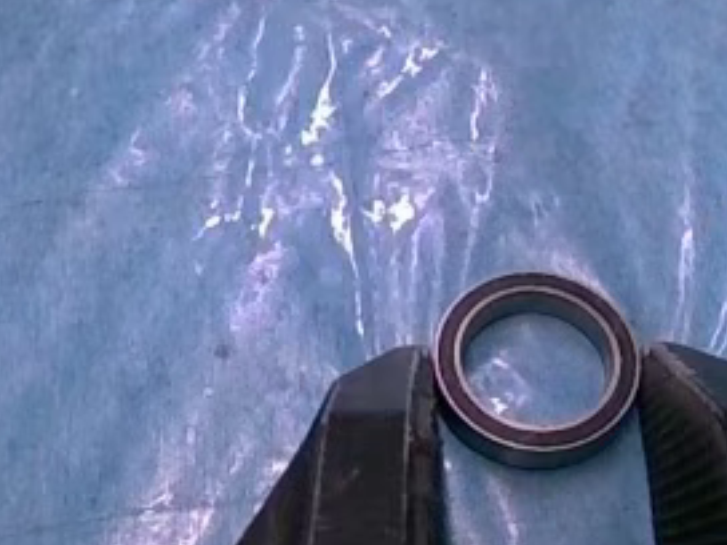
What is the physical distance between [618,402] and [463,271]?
22 millimetres

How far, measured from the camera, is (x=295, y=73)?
12.7 cm

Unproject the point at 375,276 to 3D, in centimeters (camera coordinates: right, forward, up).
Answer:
(0.1, 11.1, -0.1)

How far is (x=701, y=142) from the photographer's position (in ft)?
0.385

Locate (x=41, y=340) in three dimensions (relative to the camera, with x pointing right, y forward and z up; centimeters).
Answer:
(-3.2, 10.8, -0.7)

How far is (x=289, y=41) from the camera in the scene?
13.0cm

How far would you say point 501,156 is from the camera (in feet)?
0.389

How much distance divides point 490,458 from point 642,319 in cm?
2.2

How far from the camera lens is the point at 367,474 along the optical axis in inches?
2.98

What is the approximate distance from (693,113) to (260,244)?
5.2cm

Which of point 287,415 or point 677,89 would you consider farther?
point 677,89

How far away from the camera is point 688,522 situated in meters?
0.084

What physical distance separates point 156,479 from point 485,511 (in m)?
0.031

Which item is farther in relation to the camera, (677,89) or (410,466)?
(677,89)

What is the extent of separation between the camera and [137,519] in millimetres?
97

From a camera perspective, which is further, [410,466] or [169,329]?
[169,329]

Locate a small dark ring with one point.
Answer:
(535, 444)

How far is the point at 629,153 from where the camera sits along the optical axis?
11.7cm
